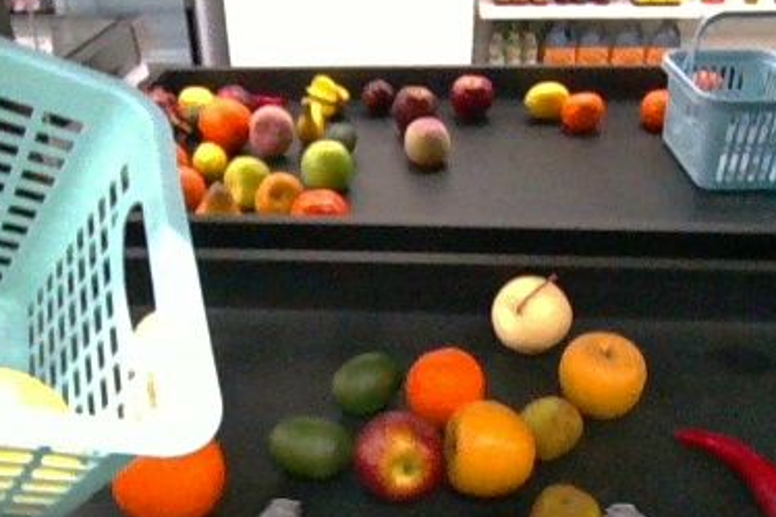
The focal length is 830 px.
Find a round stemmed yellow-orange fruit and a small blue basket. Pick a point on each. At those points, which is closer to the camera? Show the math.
Round stemmed yellow-orange fruit: pixel (604, 376), depth ≈ 83.5 cm
Small blue basket: pixel (741, 104), depth ≈ 133.9 cm
Compare the depths: 83.5 < 133.9
Closer to the camera: round stemmed yellow-orange fruit
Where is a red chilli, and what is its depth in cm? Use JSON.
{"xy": [754, 476], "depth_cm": 74.8}
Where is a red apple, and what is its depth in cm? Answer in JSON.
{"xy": [397, 455], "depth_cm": 72.1}
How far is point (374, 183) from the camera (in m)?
1.466
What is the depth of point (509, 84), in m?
1.874
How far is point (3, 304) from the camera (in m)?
0.607
